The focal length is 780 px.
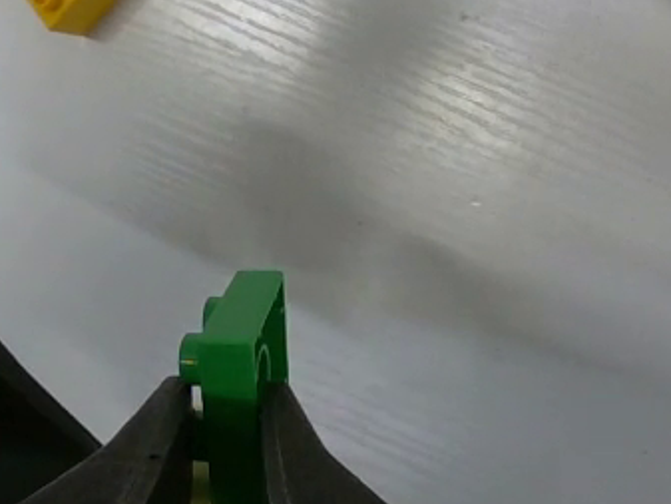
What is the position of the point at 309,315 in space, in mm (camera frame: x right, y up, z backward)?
(-9, -20, -245)

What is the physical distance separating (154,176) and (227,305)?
0.128 meters

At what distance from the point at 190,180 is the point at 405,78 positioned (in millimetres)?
76

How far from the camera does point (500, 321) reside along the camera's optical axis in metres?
0.227

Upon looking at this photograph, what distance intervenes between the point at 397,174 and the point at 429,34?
0.128 ft

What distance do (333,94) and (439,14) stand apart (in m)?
0.037

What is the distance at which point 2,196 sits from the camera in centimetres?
27.8

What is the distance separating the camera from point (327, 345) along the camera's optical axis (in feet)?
0.804

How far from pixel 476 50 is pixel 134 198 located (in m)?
0.119

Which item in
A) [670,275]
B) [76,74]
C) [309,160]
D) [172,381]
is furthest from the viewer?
[76,74]

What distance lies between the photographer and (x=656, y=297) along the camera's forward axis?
21.3cm

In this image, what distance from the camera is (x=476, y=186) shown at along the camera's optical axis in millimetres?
224

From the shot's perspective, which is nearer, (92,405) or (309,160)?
(309,160)

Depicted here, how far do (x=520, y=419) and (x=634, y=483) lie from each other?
3.4 centimetres

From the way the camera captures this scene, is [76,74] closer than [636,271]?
No

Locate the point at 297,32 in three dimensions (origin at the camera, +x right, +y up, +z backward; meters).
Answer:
(-0.012, 0.064, -0.234)

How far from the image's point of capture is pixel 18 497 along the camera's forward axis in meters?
0.172

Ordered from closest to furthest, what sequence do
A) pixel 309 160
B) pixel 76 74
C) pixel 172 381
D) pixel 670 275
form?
pixel 172 381
pixel 670 275
pixel 309 160
pixel 76 74

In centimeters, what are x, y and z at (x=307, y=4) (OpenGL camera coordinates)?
(-0.9, 7.2, -23.2)

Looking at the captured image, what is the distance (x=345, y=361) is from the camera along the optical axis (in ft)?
0.800

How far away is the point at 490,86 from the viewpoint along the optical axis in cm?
21.9

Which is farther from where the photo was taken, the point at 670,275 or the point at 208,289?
the point at 208,289

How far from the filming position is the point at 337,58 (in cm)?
23.2
